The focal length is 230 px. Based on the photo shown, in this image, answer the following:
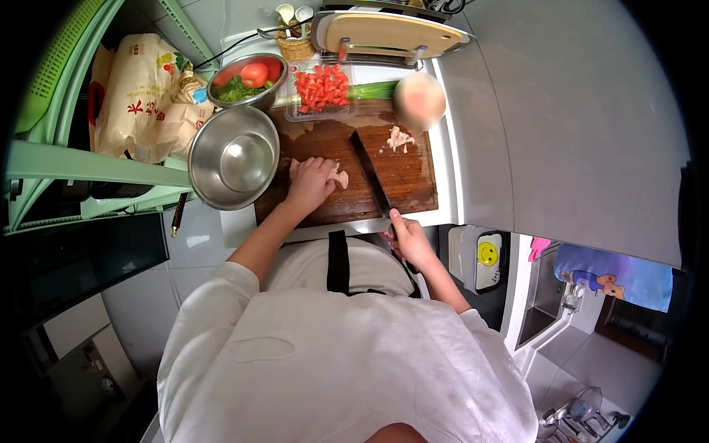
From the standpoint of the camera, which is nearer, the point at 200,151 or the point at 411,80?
the point at 200,151

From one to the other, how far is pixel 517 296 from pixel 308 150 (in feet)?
2.80

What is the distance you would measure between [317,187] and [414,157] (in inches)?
10.21

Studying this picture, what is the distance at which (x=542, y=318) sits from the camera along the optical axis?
0.86 meters

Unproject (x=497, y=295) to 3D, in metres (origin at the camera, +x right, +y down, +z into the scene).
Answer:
(0.580, 0.302, 0.724)

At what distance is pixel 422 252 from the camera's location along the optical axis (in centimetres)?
38.6

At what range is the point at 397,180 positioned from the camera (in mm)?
521

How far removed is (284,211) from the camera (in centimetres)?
39.4

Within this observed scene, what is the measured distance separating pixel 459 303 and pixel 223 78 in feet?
2.27

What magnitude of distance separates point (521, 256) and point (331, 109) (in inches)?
30.15

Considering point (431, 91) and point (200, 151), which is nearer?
point (200, 151)

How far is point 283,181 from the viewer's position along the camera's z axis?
0.49 m

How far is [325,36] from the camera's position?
0.35 metres

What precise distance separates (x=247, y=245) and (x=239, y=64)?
0.42 metres

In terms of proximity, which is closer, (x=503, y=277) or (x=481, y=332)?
(x=481, y=332)

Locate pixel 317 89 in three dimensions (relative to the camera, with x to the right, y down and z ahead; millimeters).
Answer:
(-76, -301, 459)

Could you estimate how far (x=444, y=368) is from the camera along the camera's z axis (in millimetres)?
161

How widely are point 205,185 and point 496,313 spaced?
103.2 centimetres

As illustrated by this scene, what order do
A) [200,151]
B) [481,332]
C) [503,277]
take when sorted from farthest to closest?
[503,277] → [200,151] → [481,332]

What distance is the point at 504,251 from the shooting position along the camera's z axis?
71.5 centimetres

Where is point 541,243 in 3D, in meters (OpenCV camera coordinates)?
(0.689, 0.086, 0.603)

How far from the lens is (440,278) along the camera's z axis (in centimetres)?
36.9

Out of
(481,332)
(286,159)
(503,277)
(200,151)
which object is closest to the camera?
(481,332)
